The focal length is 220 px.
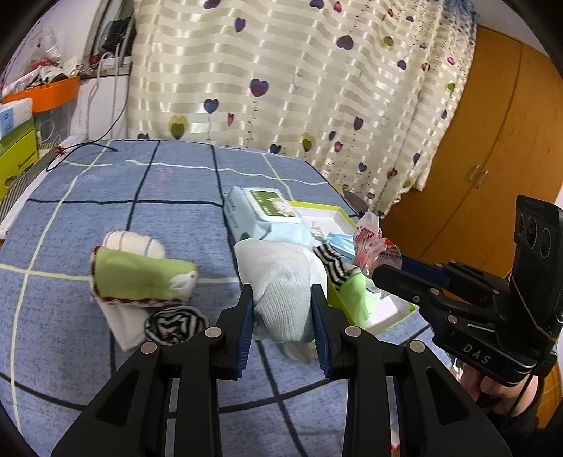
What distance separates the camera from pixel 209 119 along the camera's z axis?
549mm

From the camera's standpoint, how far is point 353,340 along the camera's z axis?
0.073 metres

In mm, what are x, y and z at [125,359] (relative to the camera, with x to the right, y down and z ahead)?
(-154, 123, 147)

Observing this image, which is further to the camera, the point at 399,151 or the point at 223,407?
the point at 399,151

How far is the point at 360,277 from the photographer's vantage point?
291 millimetres

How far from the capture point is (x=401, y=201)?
1.039 meters

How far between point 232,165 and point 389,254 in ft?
1.563

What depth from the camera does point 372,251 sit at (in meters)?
0.152

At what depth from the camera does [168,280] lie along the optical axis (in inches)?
7.44

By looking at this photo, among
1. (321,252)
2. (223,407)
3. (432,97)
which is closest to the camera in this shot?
(223,407)

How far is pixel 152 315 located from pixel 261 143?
0.686 metres

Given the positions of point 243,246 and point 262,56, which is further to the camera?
point 262,56

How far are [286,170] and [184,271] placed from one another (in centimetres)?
49.5

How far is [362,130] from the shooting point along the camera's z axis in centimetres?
84.0

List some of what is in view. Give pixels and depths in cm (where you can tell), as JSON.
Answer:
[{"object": "white sock", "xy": [285, 278], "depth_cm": 10.6}, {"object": "wooden cabinet", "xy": [493, 141]}, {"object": "rolled green towel", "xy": [141, 278], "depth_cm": 17.2}, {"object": "striped sock ball", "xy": [176, 323], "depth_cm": 18.9}, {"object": "packet", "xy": [375, 248], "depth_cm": 15.2}]

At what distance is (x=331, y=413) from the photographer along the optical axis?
0.175 m

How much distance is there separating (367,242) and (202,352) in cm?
13.6

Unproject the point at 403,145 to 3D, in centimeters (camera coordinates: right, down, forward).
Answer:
(59.3, -43.3, 85.2)
